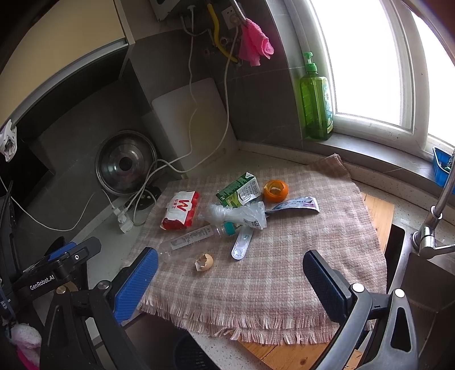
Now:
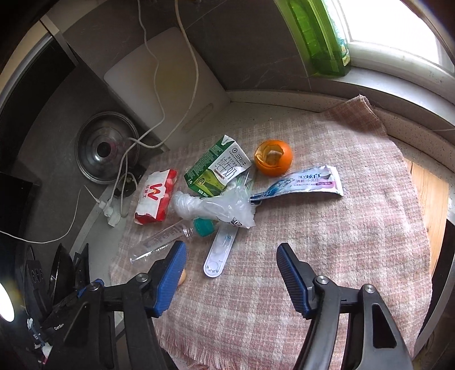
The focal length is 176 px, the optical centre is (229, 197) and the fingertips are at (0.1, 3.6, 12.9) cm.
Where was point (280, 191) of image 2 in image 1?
[282, 207]
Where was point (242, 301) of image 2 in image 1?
[261, 271]
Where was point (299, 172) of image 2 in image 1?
[292, 199]
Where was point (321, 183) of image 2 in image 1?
[306, 204]
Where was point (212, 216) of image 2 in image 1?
[239, 220]
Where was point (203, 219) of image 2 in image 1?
[231, 223]
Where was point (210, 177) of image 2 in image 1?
[235, 198]
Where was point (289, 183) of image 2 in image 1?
[287, 204]
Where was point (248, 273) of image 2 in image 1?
[263, 254]
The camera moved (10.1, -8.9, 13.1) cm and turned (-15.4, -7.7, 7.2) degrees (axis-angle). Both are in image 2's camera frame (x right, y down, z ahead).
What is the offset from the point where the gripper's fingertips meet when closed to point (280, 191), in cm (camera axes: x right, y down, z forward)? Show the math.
Same point in image 1: (282, 207)
Lens distortion: small
With the camera's turn undone = (282, 207) rotated by (15.4, 7.7, -7.2) degrees = (309, 149)
Shift in y = 149 − 191 = -42 px
Pixels from centre = 149 − 197 = -48 px
Depth = (focal length × move down − pixels from centre × move ahead) / shift = (176 × (-8.9) − (-48) × 13.1) / (-42) = (-1566.4 − (-628.8)) / (-42) = -937.6 / (-42) = 22.3 cm
Right of the camera ≈ 6.7 cm
Down from the camera ≈ -0.7 cm
Offset = (right, down, depth) − fingertips = (6.7, -0.7, 22.3) − (0.1, 3.6, 12.9) = (6.6, -4.3, 9.4) cm
Would closing now pinch that exact spot? no
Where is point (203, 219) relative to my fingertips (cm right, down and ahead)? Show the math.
Same point in image 1: (231, 223)
Lens distortion: small
With the camera's turn undone = (231, 223) rotated by (15.4, 7.7, -7.2) degrees = (255, 174)
Shift in x = 255 − 203 = 52 px
Pixels from centre = 255 − 229 = 26 px
Depth = (focal length × move right − pixels from centre × move ahead) / shift = (176 × 10.1 − 26 × 13.1) / 52 = (1777.6 − 340.6) / 52 = 1437 / 52 = 27.6 cm
Right of the camera = (x − centre x) × depth / focal length = (203 − 229) × 27.6 / 176 = -4.1 cm
Down from the camera = (y − centre y) × depth / focal length = (219 − 197) × 27.6 / 176 = 3.5 cm
Offset = (right, down, depth) − fingertips = (-4.1, 3.5, 27.6) − (0.1, 3.6, 12.9) = (-4.2, -0.1, 14.7) cm
Would closing now pinch that exact spot? no
